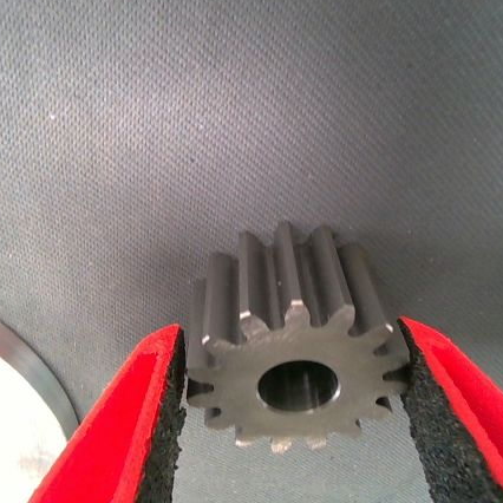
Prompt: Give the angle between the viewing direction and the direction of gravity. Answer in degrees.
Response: 34

